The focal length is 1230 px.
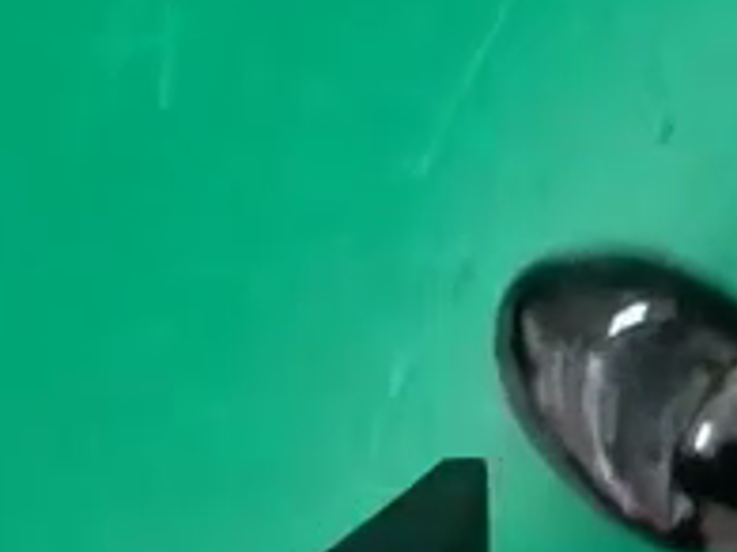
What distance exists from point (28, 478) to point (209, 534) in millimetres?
31

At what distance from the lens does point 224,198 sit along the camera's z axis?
19.1cm

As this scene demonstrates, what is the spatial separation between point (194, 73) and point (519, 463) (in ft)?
0.26

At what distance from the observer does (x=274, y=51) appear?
0.19 m

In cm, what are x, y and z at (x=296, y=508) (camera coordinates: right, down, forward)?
(-1.0, 3.4, 17.9)

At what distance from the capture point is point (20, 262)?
0.657 ft

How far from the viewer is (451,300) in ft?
0.58

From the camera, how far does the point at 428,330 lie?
7.03 inches

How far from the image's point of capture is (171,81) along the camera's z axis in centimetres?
19.8

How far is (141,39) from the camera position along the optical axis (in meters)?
0.20

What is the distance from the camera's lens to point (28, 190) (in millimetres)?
202

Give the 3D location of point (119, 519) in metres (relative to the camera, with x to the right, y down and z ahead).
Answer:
(-0.036, 0.036, 0.187)

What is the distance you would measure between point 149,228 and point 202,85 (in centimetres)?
2.4

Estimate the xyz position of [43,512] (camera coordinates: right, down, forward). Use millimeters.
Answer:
(-48, 36, 191)

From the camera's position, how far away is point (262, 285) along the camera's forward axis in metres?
0.19

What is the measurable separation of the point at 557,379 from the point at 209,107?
71 millimetres
